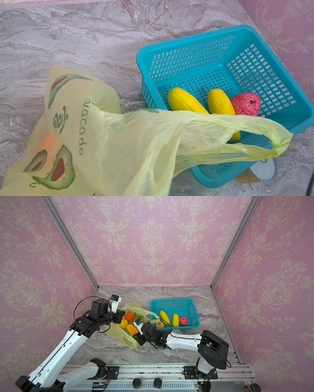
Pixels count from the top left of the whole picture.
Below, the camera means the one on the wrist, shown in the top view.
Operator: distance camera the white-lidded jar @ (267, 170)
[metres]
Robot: 0.391 metres.
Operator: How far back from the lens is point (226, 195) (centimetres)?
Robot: 39.7 centimetres.
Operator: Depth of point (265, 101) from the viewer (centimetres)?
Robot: 51.4 centimetres.
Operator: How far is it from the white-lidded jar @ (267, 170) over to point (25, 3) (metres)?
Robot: 0.663 metres.
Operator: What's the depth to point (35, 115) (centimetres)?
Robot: 31.4 centimetres.
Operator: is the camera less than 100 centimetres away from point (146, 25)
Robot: Yes.
